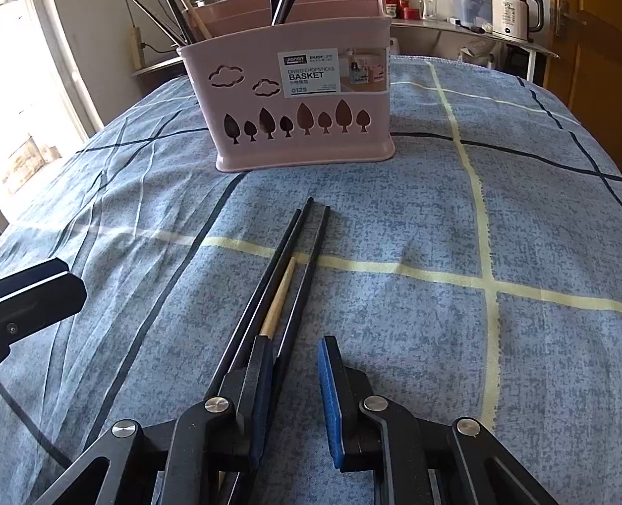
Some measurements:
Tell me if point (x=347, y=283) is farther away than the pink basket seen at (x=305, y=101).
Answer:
no
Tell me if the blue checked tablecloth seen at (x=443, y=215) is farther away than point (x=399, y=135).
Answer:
no
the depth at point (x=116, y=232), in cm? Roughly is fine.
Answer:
roughly 20 cm
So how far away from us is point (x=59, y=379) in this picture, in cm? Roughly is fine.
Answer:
roughly 12 cm
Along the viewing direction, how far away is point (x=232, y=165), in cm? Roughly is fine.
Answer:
roughly 23 cm
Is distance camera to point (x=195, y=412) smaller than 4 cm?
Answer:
no
